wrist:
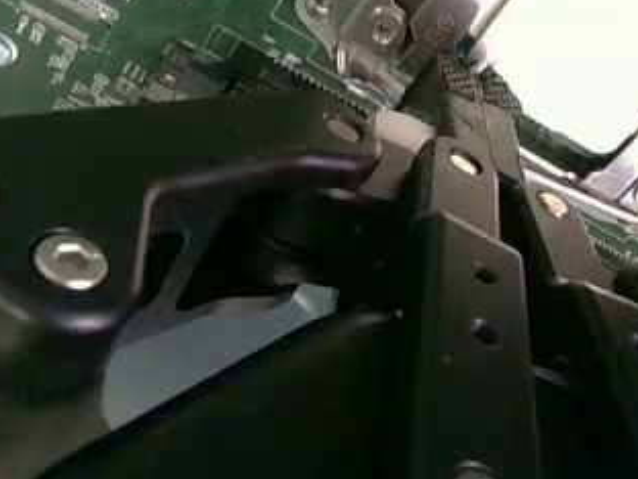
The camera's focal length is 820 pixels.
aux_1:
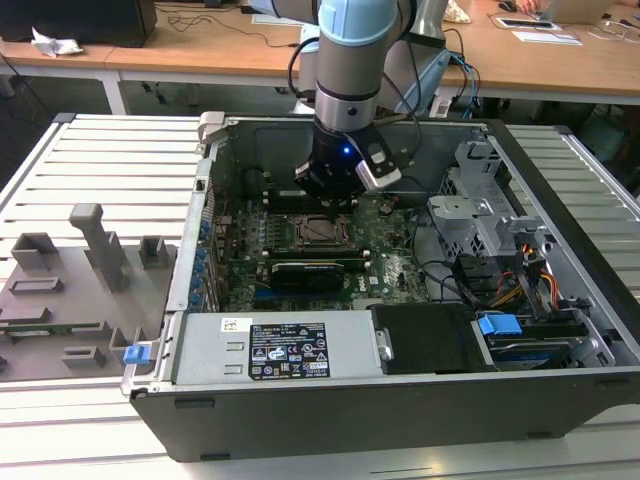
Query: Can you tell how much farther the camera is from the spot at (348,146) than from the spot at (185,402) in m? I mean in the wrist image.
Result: 0.035 meters
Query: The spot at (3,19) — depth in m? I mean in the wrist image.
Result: 0.170 meters
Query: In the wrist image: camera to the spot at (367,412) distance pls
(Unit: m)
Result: 0.077 meters
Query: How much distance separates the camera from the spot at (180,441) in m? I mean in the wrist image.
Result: 0.067 meters
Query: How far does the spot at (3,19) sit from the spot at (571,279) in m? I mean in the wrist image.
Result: 0.128 meters
